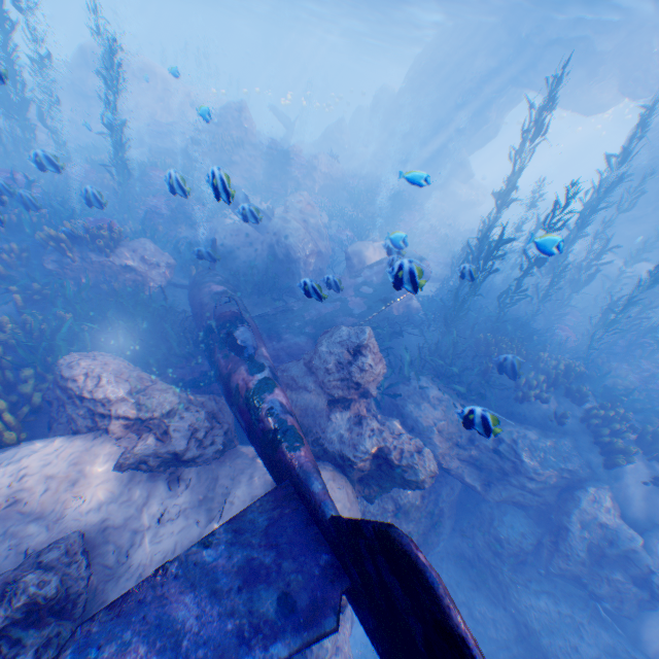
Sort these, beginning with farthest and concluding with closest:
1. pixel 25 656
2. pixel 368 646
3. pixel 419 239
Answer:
1. pixel 419 239
2. pixel 368 646
3. pixel 25 656

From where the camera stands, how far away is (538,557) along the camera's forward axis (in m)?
8.75

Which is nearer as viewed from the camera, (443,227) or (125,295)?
(125,295)

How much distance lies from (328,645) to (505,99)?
109ft

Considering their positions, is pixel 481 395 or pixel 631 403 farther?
pixel 631 403

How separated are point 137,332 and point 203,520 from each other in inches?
202

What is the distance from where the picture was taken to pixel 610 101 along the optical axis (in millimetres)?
21203

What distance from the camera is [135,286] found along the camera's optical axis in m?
9.41

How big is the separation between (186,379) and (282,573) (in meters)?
5.25

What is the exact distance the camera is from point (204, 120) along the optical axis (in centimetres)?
934

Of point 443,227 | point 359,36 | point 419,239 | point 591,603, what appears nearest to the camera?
point 591,603

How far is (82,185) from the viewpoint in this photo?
14305 millimetres

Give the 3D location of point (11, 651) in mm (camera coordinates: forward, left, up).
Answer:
(3039, 2930, -2968)

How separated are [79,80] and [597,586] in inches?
1361

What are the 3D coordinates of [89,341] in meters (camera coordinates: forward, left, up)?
(7.32, 5.34, -0.26)

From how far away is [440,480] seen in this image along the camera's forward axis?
9.27m

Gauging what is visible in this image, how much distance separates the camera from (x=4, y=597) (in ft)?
10.5

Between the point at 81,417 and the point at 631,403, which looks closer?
the point at 81,417

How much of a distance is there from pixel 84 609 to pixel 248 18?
65.2 metres

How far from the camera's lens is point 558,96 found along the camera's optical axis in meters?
22.8

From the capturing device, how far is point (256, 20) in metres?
46.9

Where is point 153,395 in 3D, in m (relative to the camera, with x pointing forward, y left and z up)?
(5.72, 3.05, -1.15)

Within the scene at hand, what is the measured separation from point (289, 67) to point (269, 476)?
2598 inches
